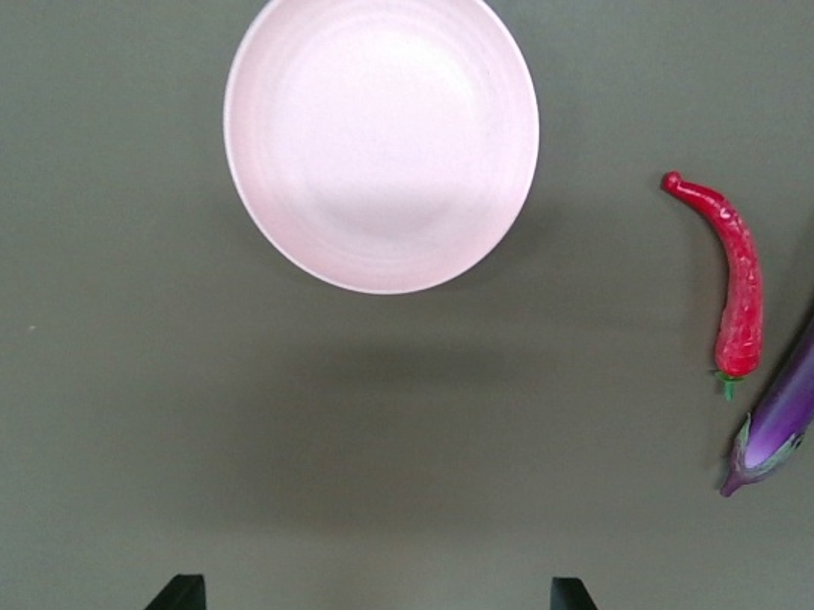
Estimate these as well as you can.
**In the camera image, is the curved red chili pepper @ (739,335) up or down from the pink plate @ (384,121)? Return JSON.**
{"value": "down"}

**Do the jaws appear to the right of the curved red chili pepper @ (739,335)? Return JSON.**
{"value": false}

**Given that the curved red chili pepper @ (739,335) won't move, must the pink plate @ (384,121) go left or right to reach it? Return JSON.**
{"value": "right"}

**Would the gripper fingertips undershoot the pink plate @ (384,121) given a forward move of 51 centimeters? Return JSON.**
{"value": false}

